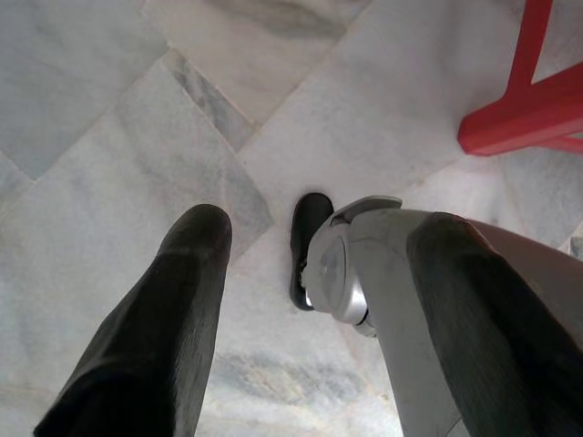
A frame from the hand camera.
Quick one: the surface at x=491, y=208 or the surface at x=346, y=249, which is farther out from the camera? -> the surface at x=491, y=208
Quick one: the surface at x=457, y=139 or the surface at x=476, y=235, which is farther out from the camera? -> the surface at x=457, y=139
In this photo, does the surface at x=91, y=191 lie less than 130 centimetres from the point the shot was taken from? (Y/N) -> Y
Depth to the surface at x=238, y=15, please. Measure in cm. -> 61.1 centimetres
